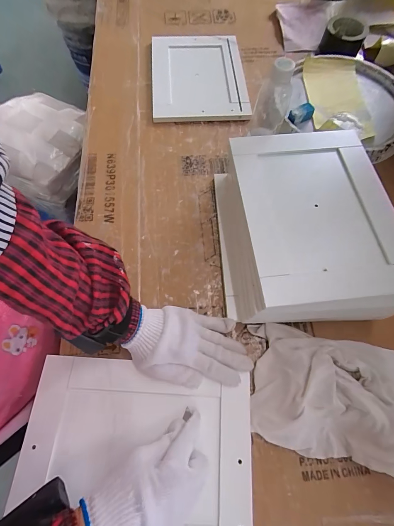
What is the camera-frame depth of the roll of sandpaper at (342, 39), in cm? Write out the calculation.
Edges: (316, 54), (367, 25)
Physical span across the view: about 13.0 cm
Span in pixels = sqrt((367 - 316)^2 + (54 - 25)^2) = 59 px
Focal length: about 270 px
Depth = focal length * physical span / span in pixels = 270 * 13.0 / 59 = 59.5 cm
